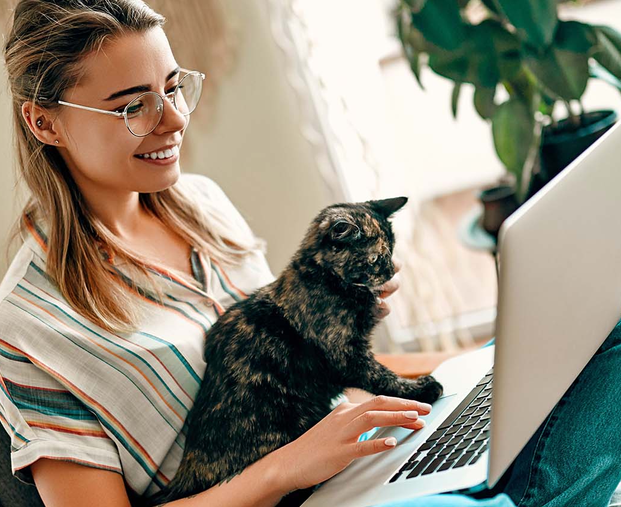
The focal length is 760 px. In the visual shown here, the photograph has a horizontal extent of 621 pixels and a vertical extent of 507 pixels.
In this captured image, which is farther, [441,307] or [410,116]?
[410,116]

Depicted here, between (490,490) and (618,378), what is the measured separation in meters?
0.26

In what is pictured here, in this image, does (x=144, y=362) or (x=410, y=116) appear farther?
(x=410, y=116)

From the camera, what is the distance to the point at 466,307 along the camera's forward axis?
114 inches

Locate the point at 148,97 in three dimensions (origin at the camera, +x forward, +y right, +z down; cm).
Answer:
(120, -25, -24)

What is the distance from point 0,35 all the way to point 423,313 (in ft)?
5.30

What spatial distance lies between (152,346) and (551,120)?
1317mm

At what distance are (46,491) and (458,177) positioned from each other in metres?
2.48

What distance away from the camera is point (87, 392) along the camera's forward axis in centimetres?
112

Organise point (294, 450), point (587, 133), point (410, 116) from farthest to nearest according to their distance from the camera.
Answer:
point (410, 116)
point (587, 133)
point (294, 450)

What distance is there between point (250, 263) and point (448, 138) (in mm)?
1837

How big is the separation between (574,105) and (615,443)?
2.25 meters

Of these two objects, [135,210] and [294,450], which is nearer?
[294,450]

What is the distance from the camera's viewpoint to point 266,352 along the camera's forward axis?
45.0 inches

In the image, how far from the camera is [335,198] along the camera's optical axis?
2504 millimetres

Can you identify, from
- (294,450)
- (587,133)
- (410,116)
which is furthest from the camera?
(410,116)

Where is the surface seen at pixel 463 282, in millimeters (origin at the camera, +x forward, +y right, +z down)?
(3010, 607, 116)

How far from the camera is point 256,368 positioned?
1.13m

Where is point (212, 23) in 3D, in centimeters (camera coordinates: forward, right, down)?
(242, -31, -72)

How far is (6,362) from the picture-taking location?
109 centimetres

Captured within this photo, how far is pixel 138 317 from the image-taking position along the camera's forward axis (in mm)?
1211

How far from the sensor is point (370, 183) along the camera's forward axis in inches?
98.0

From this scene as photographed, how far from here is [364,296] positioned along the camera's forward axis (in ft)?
3.86
